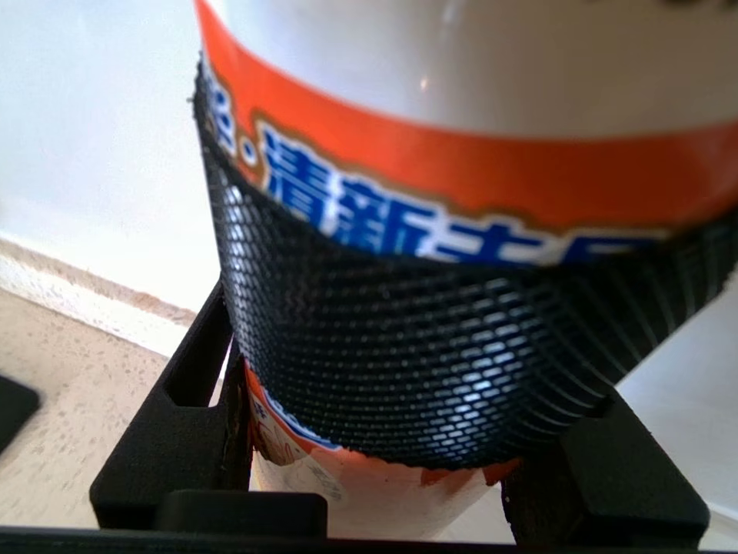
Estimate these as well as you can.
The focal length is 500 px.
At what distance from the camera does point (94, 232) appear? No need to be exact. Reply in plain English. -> Point (94, 232) sits 288 mm from the camera.
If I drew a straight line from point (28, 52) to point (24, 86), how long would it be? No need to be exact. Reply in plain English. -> Going straight from point (28, 52) to point (24, 86) covers 19 mm.
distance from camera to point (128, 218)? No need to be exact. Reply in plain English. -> Seen from the camera, point (128, 218) lies at a depth of 274 mm.
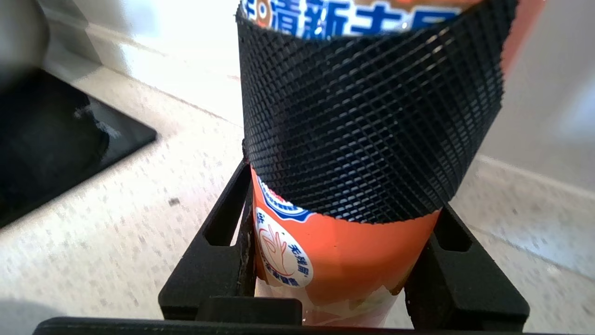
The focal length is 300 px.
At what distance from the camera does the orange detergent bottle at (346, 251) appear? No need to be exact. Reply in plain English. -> The orange detergent bottle at (346, 251) sits 73 mm from the camera.
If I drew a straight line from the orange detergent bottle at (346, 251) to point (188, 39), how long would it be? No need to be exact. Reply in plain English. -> Going straight from the orange detergent bottle at (346, 251) to point (188, 39) covers 296 mm.
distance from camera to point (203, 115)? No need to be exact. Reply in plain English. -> Seen from the camera, point (203, 115) lies at a depth of 306 mm.
